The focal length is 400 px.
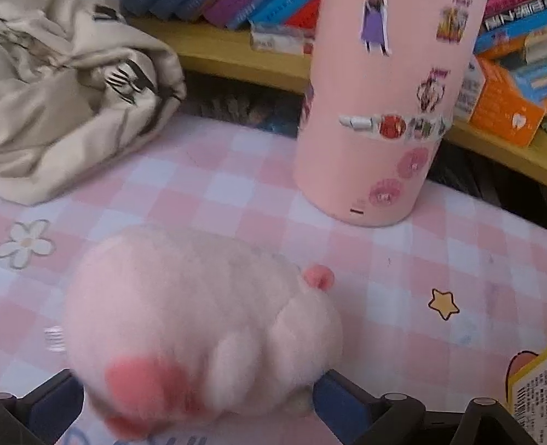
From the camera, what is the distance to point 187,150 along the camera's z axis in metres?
0.275

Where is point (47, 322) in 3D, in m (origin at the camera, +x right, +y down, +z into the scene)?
(-0.110, 0.048, 0.174)

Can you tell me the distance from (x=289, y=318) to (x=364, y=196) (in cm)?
12.4

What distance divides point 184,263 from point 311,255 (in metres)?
0.116

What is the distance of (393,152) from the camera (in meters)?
0.205

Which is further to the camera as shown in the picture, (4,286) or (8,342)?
(4,286)

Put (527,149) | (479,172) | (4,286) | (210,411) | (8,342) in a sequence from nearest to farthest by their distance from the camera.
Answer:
(210,411) < (8,342) < (4,286) < (527,149) < (479,172)

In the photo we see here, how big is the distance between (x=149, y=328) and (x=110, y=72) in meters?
0.201

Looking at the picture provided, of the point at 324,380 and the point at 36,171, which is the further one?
the point at 36,171

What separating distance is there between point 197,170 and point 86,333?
172 millimetres

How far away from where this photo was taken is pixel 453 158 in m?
0.314

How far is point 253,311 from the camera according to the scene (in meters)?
0.123

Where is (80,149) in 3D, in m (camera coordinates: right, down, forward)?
(-0.118, -0.049, 0.235)

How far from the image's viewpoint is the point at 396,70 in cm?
17.4

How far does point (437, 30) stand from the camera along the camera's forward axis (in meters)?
0.157

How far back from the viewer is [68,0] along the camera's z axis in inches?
9.04

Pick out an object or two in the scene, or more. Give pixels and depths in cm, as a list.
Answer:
- pink plush toy [199,329]: 11.1 cm
- tall pink canister [385,76]: 17.8 cm

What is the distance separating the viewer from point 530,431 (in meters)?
0.148
